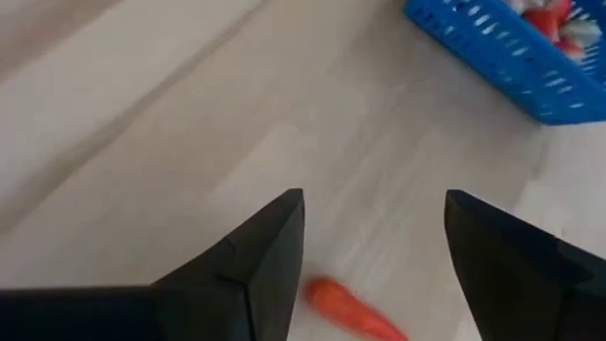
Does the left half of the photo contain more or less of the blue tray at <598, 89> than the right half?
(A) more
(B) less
B
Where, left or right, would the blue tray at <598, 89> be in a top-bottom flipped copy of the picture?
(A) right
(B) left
A
